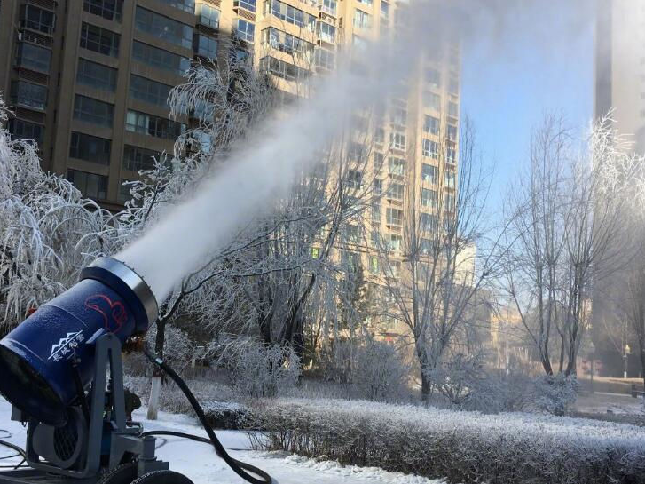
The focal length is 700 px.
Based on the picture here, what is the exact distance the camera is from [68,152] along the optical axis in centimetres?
4169

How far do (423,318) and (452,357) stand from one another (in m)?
1.55

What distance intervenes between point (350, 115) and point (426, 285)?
12273 millimetres

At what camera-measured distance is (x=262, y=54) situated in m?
20.5

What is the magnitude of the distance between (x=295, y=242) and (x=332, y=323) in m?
2.93

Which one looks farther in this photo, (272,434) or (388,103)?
(272,434)

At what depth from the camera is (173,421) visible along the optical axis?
12.9m

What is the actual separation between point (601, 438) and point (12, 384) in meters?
6.13

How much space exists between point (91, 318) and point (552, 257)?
20267 millimetres

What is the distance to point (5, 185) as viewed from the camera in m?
18.0

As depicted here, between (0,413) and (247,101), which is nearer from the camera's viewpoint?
(0,413)

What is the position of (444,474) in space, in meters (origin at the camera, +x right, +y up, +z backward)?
(1.43, -2.72, -8.16)

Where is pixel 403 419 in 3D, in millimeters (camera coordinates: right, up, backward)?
(997, -2191, -8617)

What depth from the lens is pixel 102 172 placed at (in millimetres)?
42938

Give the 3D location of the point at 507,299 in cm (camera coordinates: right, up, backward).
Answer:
(640, -200, -2420)

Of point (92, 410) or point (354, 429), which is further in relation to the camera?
point (354, 429)

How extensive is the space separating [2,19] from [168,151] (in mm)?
12131

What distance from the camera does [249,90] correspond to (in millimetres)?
18250

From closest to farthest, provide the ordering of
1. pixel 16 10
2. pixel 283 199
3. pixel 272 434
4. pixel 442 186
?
1. pixel 272 434
2. pixel 283 199
3. pixel 442 186
4. pixel 16 10

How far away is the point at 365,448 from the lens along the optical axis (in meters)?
8.84

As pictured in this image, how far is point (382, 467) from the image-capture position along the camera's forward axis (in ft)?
28.4

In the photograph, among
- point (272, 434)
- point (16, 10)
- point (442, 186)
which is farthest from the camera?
point (16, 10)

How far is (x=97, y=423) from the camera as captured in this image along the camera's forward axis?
446 cm
